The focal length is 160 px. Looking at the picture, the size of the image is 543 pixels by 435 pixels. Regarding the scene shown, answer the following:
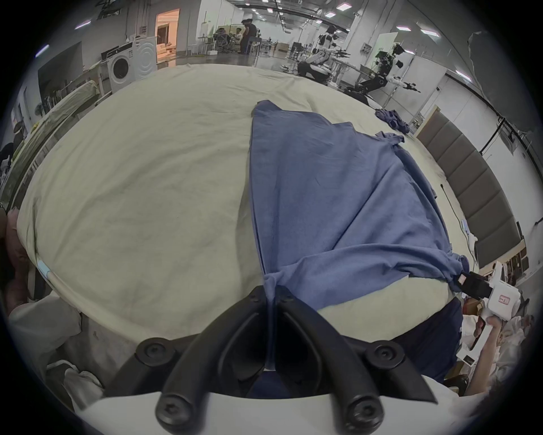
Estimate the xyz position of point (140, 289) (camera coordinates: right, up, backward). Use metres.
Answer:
(-0.128, -0.070, -0.113)

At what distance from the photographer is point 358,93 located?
1.73m

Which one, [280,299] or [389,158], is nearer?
[280,299]

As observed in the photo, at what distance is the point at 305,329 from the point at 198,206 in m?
0.16

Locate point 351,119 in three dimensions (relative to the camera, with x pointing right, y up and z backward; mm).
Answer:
(286, 351, -454)

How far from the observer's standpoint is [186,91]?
0.33 m

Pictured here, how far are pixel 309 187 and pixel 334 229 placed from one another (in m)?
0.07

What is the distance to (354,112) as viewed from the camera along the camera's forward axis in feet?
1.74

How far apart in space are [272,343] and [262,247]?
0.09 meters

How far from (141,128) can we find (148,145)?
82 millimetres

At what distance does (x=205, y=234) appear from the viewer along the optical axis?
0.16 metres

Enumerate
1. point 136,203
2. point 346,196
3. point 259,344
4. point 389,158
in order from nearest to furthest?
point 259,344, point 136,203, point 346,196, point 389,158

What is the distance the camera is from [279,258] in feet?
0.51

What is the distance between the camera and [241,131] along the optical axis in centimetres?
25.5

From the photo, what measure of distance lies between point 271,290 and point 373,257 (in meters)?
0.13

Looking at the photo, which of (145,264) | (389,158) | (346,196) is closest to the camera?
(145,264)

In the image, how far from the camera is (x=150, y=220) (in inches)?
5.78

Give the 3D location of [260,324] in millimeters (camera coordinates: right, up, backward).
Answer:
(-6, -60, -78)

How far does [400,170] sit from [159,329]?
21.77 inches

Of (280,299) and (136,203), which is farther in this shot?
(136,203)

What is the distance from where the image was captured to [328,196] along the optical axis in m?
0.21

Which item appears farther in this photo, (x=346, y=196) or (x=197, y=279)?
(x=346, y=196)

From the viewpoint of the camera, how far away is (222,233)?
0.16 m
